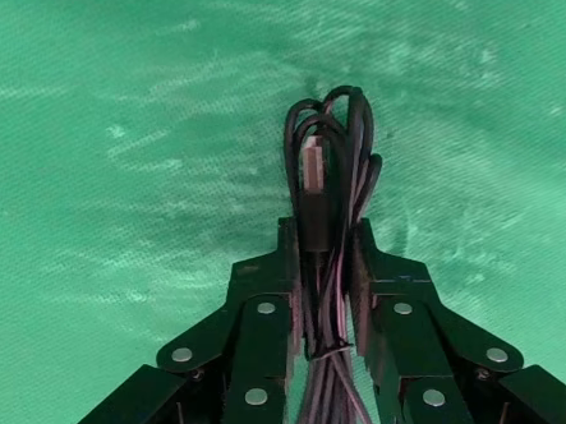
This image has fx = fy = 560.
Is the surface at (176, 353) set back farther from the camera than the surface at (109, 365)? No.
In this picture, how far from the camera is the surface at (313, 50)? Roughly 165 mm.
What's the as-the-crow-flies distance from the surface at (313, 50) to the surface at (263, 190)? Roughly 44 mm.
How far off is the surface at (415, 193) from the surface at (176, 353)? Roughly 104 mm.
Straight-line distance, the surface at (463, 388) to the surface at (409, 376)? Roughly 16 mm.
